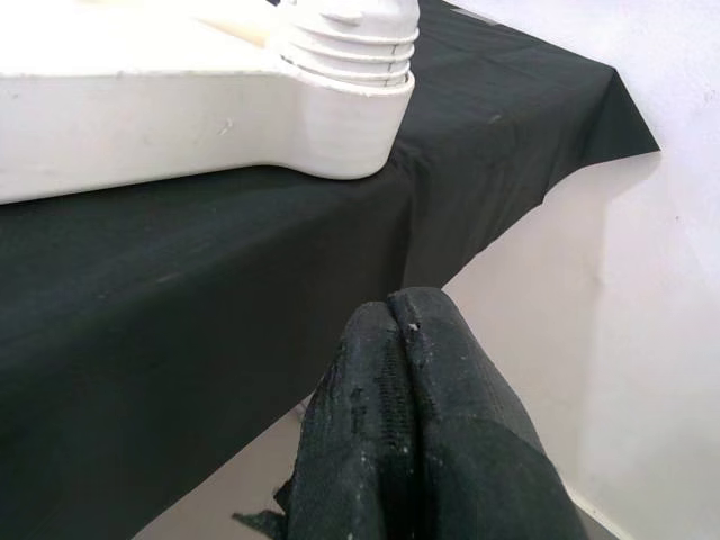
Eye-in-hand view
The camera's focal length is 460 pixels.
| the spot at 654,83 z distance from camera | 48 cm. |
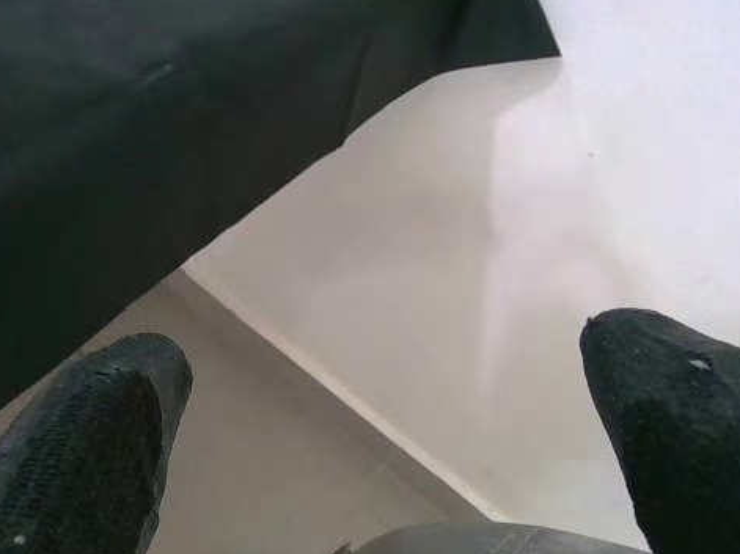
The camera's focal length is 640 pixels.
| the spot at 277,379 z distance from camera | 95 cm. |
